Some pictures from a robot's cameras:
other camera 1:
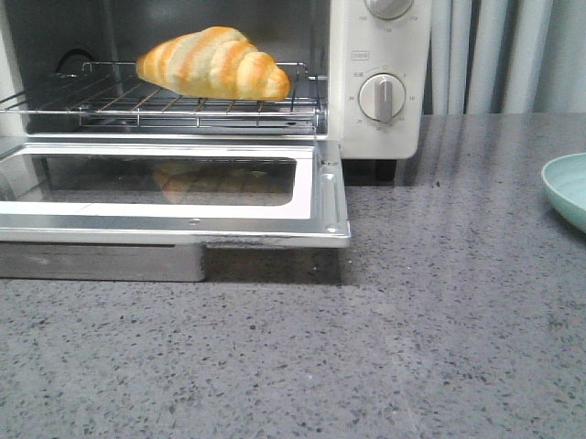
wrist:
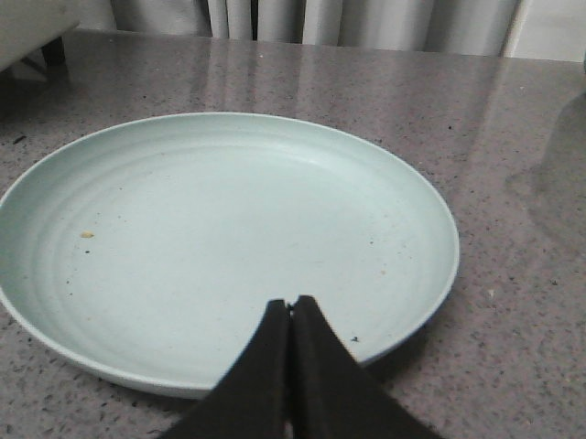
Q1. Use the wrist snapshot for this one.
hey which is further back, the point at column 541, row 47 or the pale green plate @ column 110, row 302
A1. point at column 541, row 47

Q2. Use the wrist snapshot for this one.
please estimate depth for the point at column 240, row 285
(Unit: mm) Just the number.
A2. 196

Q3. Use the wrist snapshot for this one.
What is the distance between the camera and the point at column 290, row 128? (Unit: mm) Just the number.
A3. 288

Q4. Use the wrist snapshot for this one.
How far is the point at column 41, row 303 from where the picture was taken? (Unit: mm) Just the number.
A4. 174

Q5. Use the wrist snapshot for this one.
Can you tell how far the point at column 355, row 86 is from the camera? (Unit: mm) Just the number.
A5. 440

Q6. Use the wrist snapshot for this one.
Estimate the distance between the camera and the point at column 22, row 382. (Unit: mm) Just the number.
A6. 153

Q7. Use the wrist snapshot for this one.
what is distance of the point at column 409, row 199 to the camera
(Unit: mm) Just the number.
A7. 245

